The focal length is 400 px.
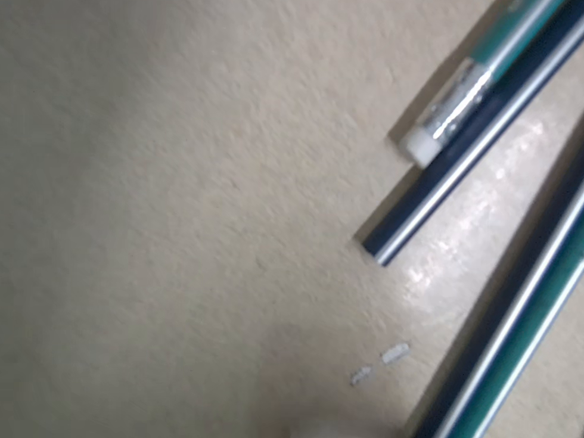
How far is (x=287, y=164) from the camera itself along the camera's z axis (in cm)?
7.8

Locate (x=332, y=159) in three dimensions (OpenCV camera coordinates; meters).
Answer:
(0.008, -0.010, 0.077)

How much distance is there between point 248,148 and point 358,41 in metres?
0.027

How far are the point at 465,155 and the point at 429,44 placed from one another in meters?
0.020

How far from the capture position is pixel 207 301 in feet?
0.274

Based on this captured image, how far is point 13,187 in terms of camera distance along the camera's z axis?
8.1cm

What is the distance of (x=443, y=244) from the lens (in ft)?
0.260

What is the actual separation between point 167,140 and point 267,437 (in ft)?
0.205

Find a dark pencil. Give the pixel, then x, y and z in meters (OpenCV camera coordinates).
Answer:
(509, 312), at (0.048, 0.019, 0.081)

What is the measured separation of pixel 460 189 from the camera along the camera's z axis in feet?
0.252

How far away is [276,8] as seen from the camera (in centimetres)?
7.3

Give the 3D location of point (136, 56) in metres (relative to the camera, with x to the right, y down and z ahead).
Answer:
(-0.025, -0.025, 0.075)

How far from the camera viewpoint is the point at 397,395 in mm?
87

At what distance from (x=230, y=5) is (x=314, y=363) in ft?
0.215

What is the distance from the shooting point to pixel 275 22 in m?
0.073
